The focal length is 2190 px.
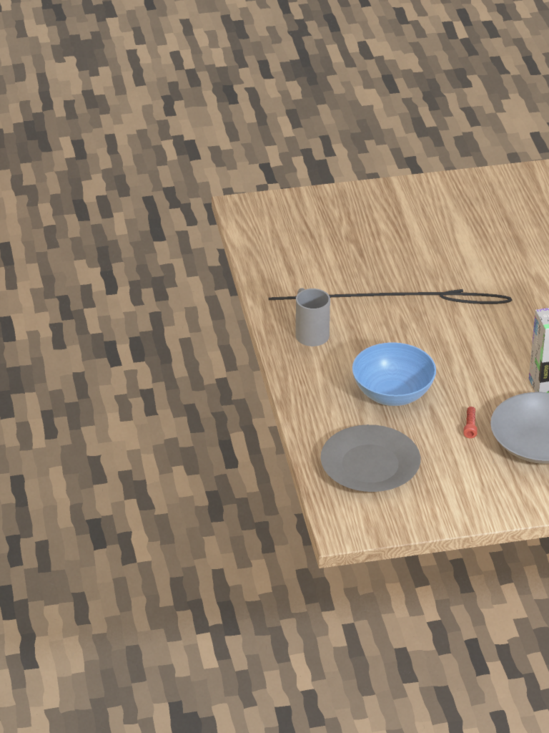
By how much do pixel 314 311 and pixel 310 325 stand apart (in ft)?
0.110

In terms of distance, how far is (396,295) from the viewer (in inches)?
169.75

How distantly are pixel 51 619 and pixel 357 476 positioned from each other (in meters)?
0.976

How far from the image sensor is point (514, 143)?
5956 mm

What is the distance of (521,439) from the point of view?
3.980 metres

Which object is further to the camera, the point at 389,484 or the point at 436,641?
the point at 436,641

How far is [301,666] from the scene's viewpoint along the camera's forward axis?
4.487 metres

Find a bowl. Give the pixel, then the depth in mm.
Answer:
(394, 373), 4117 mm

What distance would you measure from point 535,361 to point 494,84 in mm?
2266

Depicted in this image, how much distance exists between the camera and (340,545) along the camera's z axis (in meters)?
3.776

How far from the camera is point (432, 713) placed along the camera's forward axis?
4.390 metres

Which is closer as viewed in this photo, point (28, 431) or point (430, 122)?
point (28, 431)

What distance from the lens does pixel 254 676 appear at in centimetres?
446.6

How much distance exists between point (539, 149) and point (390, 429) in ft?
7.000

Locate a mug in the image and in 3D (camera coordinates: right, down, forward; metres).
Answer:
[312,316], at (0.072, -0.094, 4.147)

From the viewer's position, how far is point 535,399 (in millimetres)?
4024

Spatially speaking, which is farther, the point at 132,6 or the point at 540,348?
the point at 132,6

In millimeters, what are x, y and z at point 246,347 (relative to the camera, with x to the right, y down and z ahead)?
(-66, -46, 5280)

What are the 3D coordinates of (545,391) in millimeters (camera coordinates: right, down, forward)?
(503, 47, 4067)
